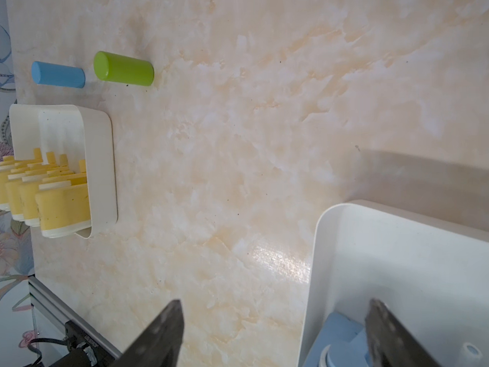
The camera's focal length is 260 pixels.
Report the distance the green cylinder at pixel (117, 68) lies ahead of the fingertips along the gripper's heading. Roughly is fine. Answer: Roughly 25 cm ahead of the tips.
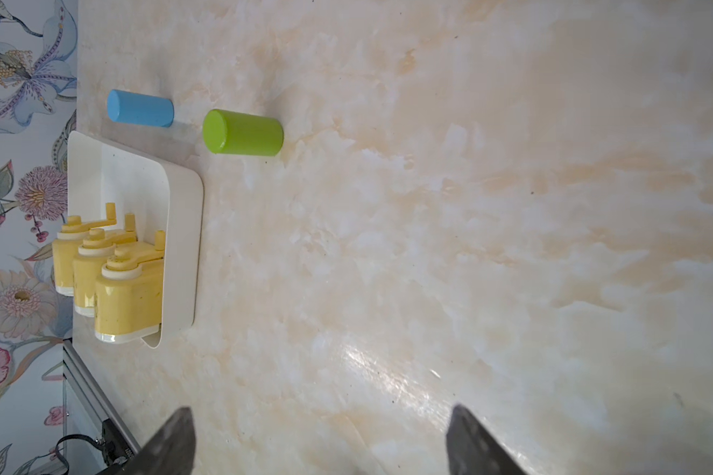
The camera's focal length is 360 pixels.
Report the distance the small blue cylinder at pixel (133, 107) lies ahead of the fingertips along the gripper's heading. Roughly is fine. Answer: Roughly 31 cm ahead of the tips.
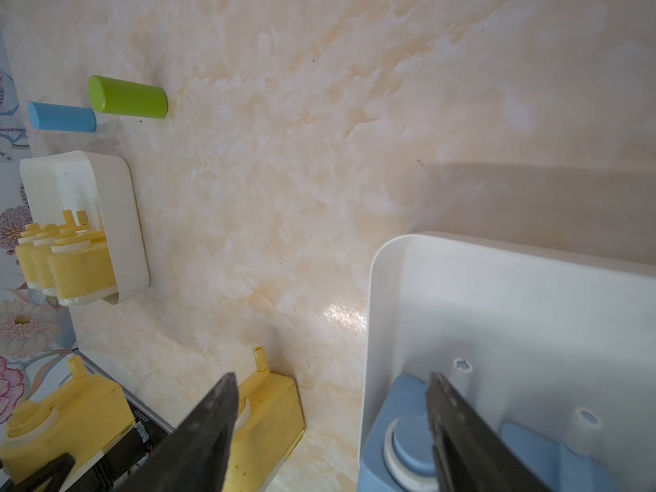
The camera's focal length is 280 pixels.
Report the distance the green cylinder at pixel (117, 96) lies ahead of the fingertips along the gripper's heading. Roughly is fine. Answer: Roughly 21 cm ahead of the tips.
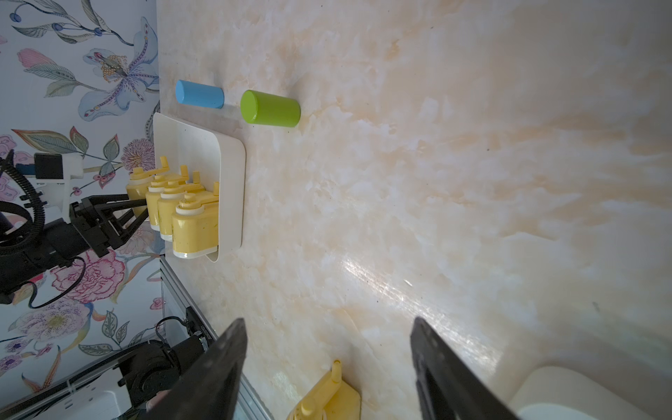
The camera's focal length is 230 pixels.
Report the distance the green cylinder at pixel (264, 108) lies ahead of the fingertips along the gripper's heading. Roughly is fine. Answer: Roughly 18 cm ahead of the tips.
